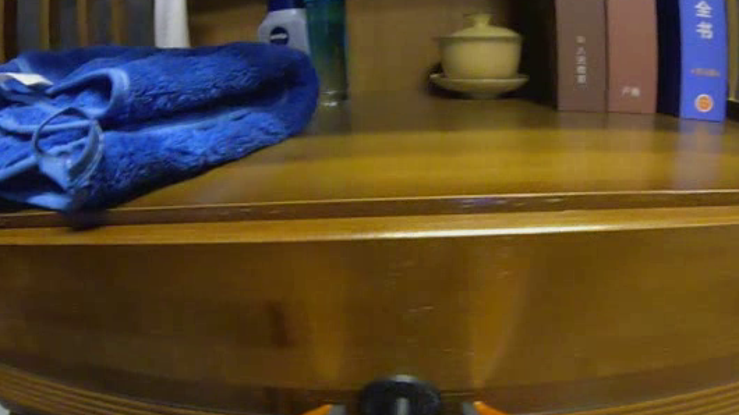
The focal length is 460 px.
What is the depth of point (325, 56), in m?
0.366
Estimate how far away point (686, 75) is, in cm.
25.8
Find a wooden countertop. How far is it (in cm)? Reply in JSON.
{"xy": [536, 165], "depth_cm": 15.4}
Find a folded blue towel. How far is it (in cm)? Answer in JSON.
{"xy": [126, 120], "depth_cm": 14.9}
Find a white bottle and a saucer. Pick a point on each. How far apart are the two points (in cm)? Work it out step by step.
White bottle: at (285, 25), depth ≈ 37.1 cm
Saucer: at (480, 88), depth ≈ 35.1 cm
Offset across the image ≈ 19.2 cm
Depth offset = 37.1 - 35.1 = 2.0 cm
Straight-line distance = sqrt(offset across the image^2 + depth offset^2) = sqrt(19.2^2 + 2.0^2) = 19.3 cm
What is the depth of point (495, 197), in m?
0.121
